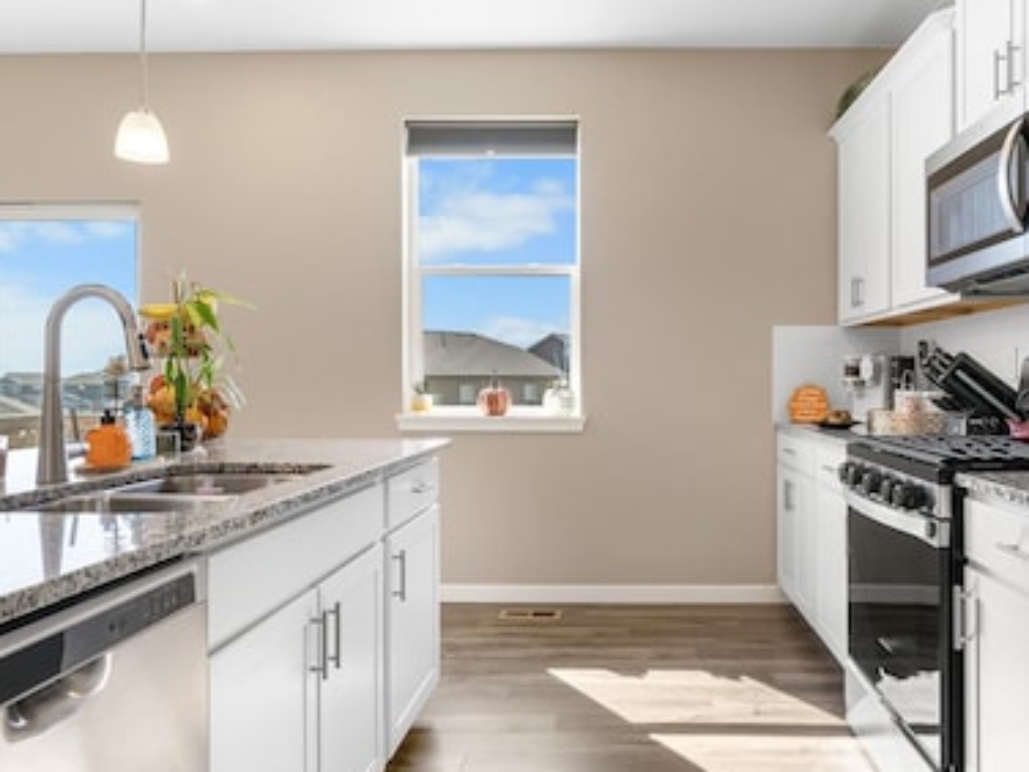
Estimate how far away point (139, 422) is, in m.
2.080
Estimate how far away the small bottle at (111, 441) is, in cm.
190.0
